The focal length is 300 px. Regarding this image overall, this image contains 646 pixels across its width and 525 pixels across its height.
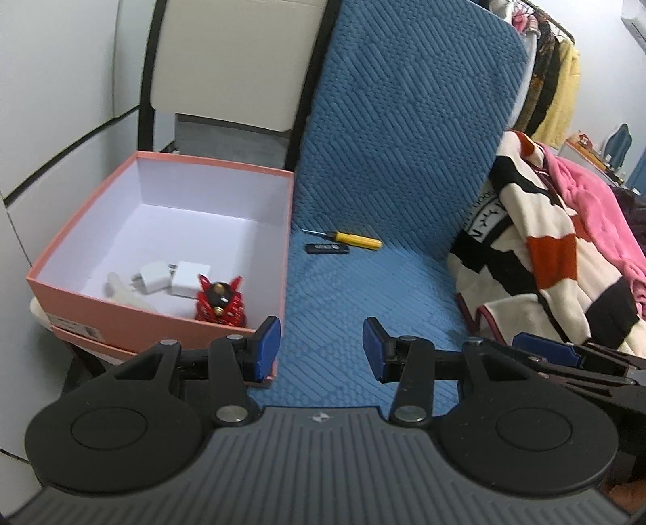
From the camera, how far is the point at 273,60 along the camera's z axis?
1.424ft

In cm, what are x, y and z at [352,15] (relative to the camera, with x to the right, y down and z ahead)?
(4.6, -37.6, 36.9)

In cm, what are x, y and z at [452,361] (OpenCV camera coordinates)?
(4.4, 3.6, 9.4)

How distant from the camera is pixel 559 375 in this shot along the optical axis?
11.3 cm

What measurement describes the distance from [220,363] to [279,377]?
0.309 metres

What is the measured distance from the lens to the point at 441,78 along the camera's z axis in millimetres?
430

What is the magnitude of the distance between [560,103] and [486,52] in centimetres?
131.3

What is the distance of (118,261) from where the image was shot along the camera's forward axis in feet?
1.406

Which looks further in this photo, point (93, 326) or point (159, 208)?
point (159, 208)

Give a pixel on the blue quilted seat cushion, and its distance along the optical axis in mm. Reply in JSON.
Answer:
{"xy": [363, 283], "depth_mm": 538}

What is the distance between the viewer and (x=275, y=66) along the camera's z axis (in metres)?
0.440

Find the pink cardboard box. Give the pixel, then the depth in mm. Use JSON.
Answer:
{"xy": [162, 323], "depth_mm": 263}

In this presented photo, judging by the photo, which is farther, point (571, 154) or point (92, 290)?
point (571, 154)

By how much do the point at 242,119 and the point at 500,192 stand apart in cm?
50.7

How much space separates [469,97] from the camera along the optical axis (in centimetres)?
44.3

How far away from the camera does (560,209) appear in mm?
459

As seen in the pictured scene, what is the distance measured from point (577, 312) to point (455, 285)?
29.2 centimetres

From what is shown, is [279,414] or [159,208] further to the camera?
[159,208]

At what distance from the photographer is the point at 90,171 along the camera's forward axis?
0.538 metres
